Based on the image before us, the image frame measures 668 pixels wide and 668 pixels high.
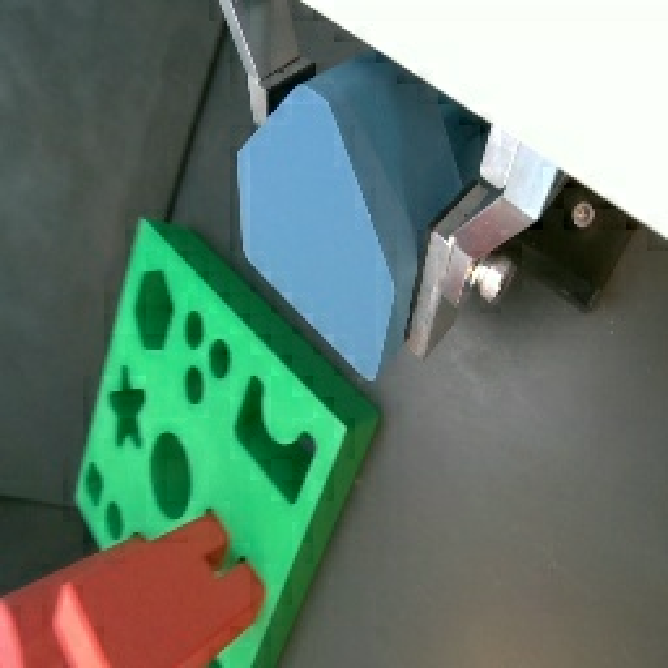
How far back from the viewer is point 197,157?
377mm

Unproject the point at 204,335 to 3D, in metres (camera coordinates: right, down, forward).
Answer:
(-0.089, -0.001, 0.301)

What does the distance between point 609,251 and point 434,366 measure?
0.341 ft

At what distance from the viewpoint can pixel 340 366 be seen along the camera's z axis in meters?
0.30

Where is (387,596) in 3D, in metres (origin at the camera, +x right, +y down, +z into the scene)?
(0.042, 0.133, 0.279)

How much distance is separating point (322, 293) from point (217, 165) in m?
0.27

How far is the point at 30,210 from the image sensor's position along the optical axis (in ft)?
1.21

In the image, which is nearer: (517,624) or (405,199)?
(405,199)

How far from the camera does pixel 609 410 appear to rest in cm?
21.1

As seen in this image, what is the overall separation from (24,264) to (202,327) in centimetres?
19.8

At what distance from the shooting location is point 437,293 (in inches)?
4.56

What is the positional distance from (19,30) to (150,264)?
0.17m

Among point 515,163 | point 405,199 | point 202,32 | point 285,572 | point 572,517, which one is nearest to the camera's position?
point 515,163

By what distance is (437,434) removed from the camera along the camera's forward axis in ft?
0.85

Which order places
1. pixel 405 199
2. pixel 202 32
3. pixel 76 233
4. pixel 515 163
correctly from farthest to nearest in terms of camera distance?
1. pixel 76 233
2. pixel 202 32
3. pixel 405 199
4. pixel 515 163

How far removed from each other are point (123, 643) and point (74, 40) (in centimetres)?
34.1

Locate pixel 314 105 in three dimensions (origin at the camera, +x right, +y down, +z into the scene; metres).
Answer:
(-0.003, -0.048, 0.112)

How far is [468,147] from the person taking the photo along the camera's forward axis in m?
0.17

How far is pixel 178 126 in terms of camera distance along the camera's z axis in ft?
1.21

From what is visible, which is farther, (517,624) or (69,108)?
(69,108)

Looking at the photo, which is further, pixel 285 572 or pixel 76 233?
pixel 76 233

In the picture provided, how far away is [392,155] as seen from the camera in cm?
11.9

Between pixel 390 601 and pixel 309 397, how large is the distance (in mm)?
123
